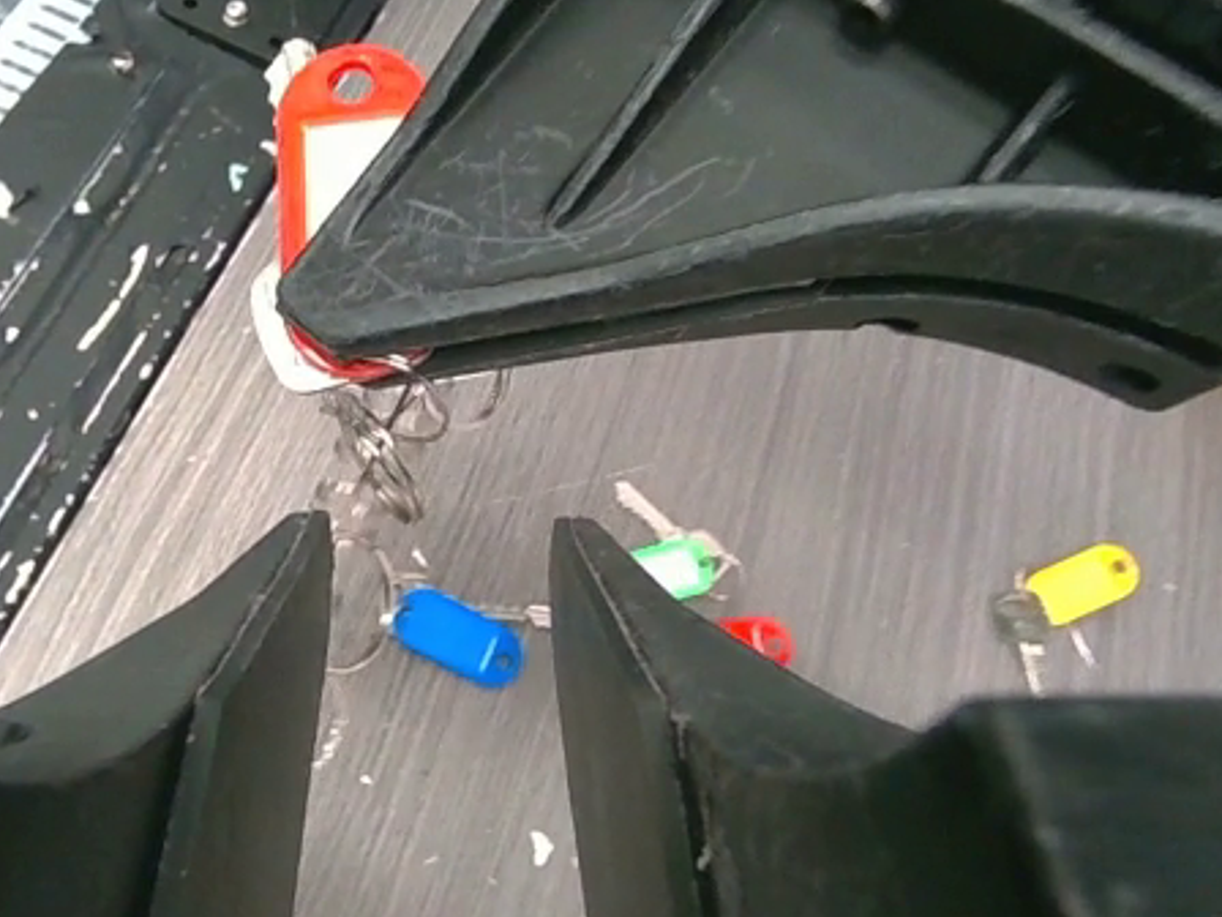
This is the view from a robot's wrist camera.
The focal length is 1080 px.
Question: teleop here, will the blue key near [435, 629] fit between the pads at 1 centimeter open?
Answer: Nope.

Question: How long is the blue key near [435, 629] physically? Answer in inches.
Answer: 1.9 inches.

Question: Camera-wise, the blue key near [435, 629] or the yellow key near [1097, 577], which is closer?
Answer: The blue key.

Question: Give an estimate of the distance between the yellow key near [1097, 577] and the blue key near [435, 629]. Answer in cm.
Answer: 27.4 centimeters.

